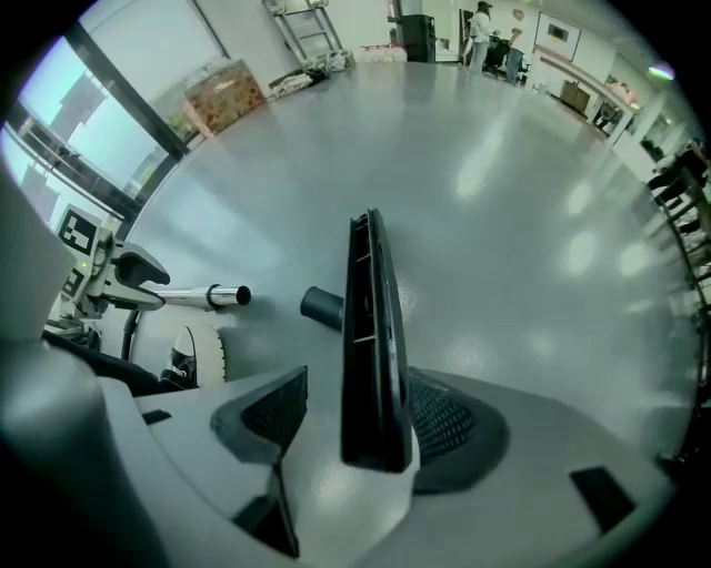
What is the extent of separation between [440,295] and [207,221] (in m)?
0.578

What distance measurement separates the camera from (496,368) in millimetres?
152

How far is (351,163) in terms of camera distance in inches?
11.86

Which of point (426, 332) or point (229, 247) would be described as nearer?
point (426, 332)

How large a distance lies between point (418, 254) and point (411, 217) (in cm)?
6.3

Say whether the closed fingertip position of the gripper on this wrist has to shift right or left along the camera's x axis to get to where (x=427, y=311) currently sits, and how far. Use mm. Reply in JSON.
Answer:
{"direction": "right", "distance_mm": 93}

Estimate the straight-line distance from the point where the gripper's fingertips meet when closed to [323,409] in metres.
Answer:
0.126

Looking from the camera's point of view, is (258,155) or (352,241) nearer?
(352,241)

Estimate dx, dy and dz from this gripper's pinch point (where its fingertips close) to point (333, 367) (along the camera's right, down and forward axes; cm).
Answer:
(-1.9, 4.6, 8.7)

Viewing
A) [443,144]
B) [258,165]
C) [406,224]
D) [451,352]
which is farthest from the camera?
[258,165]

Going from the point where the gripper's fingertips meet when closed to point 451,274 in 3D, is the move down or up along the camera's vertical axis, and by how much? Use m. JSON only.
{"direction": "up", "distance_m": 0.069}

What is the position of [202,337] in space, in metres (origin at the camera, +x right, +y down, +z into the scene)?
(-0.292, 0.097, 0.250)

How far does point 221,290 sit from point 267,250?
0.102 meters

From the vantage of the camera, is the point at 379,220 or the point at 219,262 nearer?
the point at 379,220

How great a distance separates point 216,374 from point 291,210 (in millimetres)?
327

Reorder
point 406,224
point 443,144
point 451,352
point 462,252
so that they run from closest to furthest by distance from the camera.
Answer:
point 451,352, point 462,252, point 406,224, point 443,144

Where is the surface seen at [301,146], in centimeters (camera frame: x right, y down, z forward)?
(-14.8, -38.8, 37.3)

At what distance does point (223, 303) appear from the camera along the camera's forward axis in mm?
232

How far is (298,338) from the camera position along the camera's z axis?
0.214 m

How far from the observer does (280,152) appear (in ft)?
1.274

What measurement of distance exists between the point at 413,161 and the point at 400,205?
128 millimetres

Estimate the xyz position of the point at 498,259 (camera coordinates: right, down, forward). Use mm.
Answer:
(196, -39, 189)

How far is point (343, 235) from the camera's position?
247mm

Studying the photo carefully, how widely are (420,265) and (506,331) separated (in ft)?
0.451

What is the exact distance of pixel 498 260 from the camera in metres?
0.188

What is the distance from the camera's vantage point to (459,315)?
7.13 inches

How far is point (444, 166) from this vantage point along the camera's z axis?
0.255m
